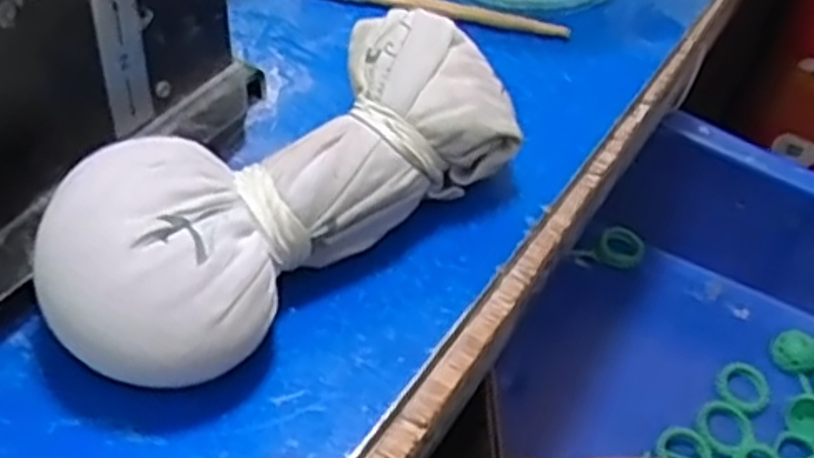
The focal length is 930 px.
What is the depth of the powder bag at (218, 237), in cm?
25.7
